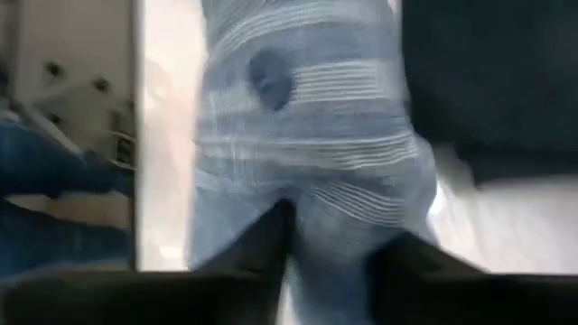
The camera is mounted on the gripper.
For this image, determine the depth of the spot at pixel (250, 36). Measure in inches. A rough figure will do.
around 4 in
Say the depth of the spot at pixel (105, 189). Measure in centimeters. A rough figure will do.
around 108 cm
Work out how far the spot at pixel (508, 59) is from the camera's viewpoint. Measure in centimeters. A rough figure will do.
around 25 cm
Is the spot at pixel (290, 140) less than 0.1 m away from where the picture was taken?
yes
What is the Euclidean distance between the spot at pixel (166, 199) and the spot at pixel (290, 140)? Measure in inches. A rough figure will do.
around 14 in
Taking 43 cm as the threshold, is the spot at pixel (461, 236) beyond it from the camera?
no
